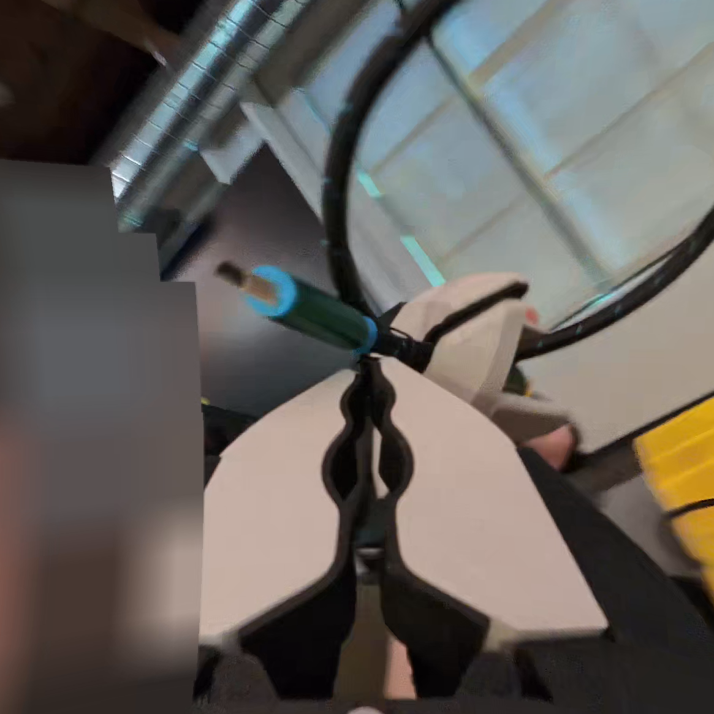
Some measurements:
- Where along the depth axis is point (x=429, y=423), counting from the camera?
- Approx. 4.0 inches.
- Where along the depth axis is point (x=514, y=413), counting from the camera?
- Approx. 5.9 inches.
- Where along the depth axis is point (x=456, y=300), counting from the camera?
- Approx. 5.6 inches.
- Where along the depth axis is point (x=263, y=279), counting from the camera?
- Approx. 3.9 inches.
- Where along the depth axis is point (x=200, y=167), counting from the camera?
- Approx. 129.0 inches.
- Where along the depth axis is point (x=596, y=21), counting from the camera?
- Approx. 99.1 inches.
